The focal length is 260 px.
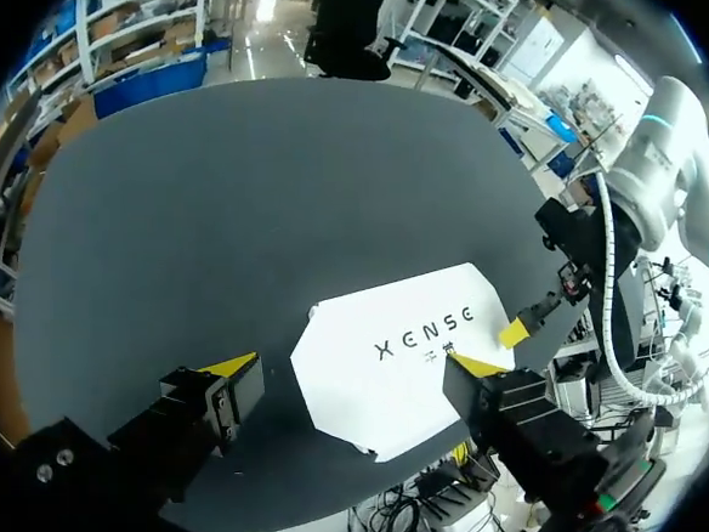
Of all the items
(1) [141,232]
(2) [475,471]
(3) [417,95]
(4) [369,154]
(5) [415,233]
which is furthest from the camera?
(2) [475,471]

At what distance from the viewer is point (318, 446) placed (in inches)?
7.98

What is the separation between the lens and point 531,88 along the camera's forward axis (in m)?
2.503

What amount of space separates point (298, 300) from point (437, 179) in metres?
0.310

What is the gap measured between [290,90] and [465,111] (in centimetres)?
50.0

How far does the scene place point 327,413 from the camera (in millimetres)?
193

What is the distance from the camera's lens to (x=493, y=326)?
27.5 cm

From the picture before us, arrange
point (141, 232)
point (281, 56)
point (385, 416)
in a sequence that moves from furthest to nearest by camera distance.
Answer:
1. point (281, 56)
2. point (141, 232)
3. point (385, 416)

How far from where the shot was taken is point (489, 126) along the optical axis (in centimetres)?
61.2

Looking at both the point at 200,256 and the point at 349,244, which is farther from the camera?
the point at 349,244

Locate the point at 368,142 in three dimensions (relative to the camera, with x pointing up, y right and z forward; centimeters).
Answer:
(20.6, 2.4, 39.2)

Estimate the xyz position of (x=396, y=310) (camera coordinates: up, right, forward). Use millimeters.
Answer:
(-43, 41, 247)

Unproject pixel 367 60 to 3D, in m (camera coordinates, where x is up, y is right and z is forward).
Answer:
(1.420, 0.091, 1.342)

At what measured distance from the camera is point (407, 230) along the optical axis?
33.7 cm

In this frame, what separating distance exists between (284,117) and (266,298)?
309mm

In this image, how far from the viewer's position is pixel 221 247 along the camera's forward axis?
255mm

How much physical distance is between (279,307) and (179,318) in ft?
0.359

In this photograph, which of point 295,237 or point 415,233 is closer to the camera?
point 295,237

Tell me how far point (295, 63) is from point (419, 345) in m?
2.603

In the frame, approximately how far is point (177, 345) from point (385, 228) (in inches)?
11.00

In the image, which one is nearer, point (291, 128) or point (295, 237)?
point (295, 237)

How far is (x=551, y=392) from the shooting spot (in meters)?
1.165

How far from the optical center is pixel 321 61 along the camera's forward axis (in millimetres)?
1203
